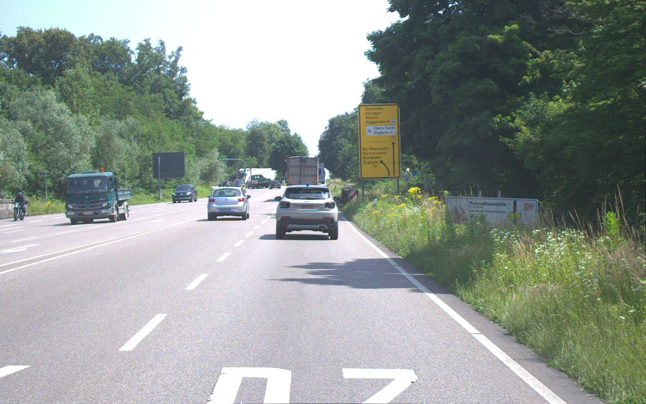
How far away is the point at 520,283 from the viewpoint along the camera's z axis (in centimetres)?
1460

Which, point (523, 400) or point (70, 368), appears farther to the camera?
point (70, 368)

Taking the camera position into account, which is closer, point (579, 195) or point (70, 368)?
point (70, 368)

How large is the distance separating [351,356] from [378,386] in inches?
65.7

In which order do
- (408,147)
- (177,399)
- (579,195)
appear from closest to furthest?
(177,399), (579,195), (408,147)

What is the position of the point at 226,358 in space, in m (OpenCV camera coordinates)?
(-0.82, 1.38, 10.01)

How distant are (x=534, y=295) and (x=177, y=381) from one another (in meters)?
5.09

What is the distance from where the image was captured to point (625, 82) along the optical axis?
34.5 meters

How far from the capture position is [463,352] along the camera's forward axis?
10610 millimetres

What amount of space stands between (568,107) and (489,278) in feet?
94.8

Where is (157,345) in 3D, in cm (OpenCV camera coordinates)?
(-153, 137, 1080)

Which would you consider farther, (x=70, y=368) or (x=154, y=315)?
(x=154, y=315)

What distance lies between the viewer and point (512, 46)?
51.3m

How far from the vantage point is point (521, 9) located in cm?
5112

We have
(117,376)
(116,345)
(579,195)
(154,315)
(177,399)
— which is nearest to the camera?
(177,399)

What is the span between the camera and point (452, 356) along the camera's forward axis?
10.4 metres

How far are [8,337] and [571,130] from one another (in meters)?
30.8

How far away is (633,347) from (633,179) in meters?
28.8

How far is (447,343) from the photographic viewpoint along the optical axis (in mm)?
11152

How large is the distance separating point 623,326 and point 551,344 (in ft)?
2.81

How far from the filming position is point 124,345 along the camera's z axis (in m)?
10.8

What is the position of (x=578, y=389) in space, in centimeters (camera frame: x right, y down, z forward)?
(195, 144, 875)

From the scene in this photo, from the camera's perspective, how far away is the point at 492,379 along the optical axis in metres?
9.26
